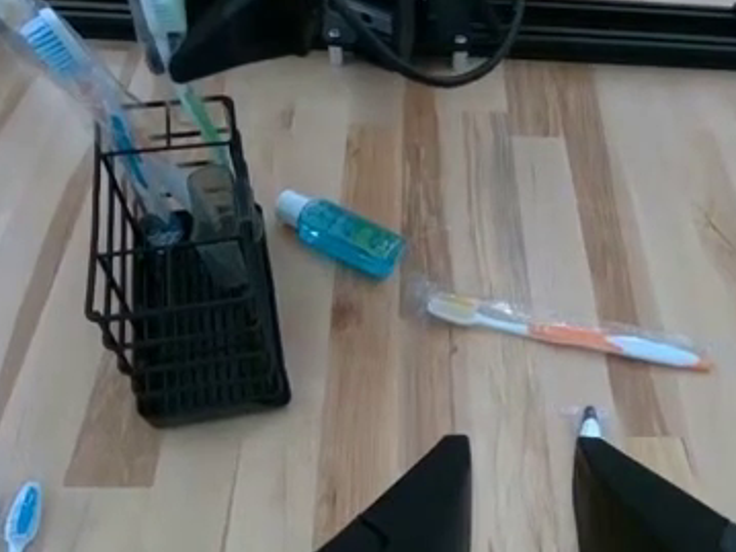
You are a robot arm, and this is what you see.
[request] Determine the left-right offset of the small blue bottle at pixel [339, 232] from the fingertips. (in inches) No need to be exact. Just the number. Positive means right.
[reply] -4
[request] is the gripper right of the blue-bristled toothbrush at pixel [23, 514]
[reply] Yes
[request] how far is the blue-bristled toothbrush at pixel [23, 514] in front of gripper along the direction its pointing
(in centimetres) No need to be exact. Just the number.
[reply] 18
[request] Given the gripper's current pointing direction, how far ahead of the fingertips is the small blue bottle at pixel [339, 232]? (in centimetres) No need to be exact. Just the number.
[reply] 34
